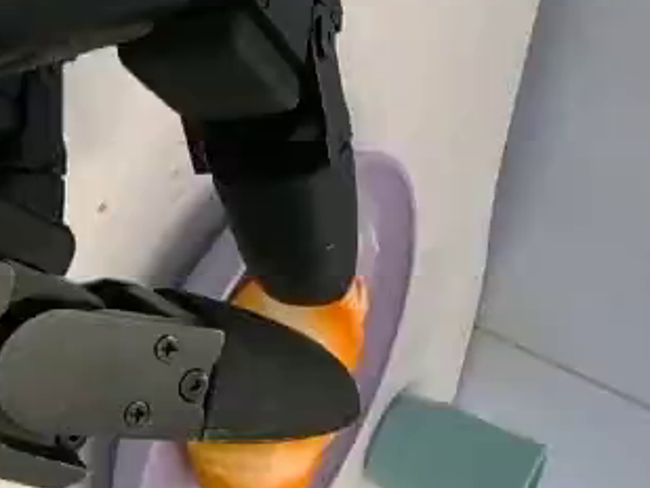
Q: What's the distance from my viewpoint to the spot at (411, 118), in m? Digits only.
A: 0.417
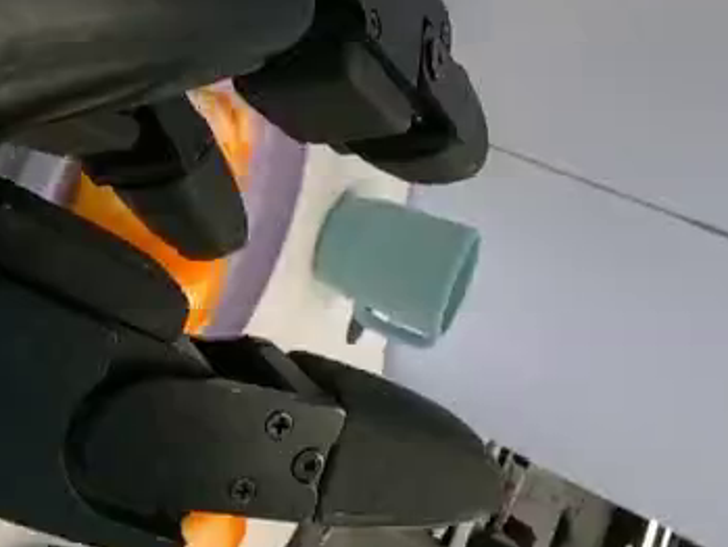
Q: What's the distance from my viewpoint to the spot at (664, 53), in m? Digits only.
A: 0.520
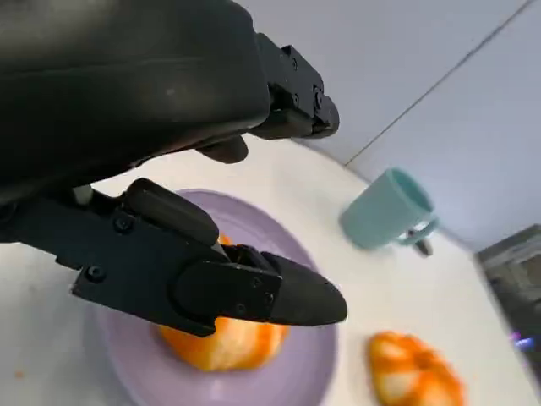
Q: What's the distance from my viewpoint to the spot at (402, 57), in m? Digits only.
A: 0.421
